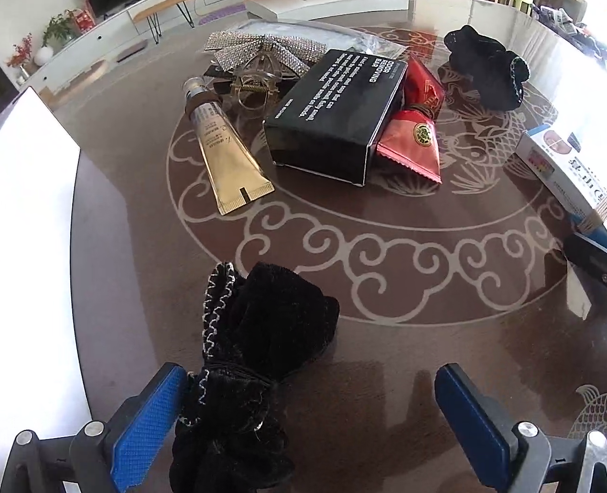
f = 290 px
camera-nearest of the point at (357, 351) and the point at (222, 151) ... point at (357, 351)
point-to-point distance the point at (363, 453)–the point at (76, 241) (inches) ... 9
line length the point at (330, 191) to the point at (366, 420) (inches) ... 5
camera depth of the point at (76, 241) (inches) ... 7
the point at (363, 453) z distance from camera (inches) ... 4
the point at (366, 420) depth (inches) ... 4
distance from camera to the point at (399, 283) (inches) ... 5
